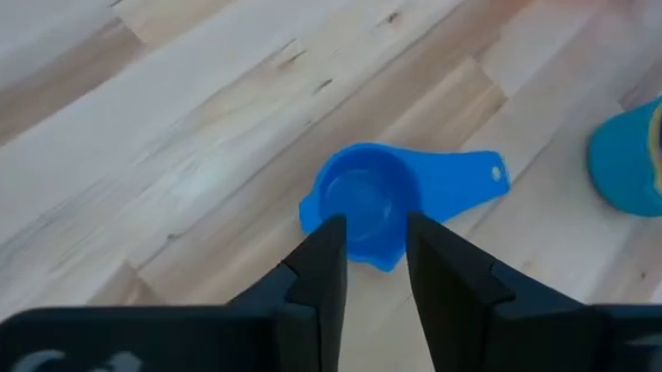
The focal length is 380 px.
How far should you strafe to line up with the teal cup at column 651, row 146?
Right by 18.9cm
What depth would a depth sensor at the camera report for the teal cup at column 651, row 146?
24.1cm
